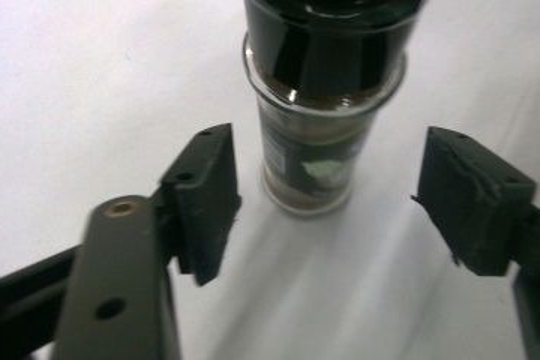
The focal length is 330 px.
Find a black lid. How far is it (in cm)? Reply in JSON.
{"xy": [326, 42], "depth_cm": 6.0}
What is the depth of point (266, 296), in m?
0.129
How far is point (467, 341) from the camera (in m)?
0.125
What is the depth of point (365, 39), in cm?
6.0
